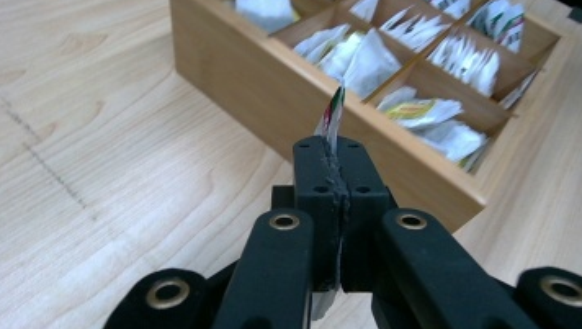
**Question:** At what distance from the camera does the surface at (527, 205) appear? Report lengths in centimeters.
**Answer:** 27.0 centimeters.

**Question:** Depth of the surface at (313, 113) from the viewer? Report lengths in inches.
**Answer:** 8.2 inches.

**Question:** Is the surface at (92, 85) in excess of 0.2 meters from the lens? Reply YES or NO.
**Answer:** YES.

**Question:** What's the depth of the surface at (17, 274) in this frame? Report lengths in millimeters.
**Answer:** 181 millimeters.

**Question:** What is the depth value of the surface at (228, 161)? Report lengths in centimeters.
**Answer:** 24.4 centimeters.

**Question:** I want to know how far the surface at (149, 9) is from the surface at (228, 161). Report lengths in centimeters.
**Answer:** 18.3 centimeters.

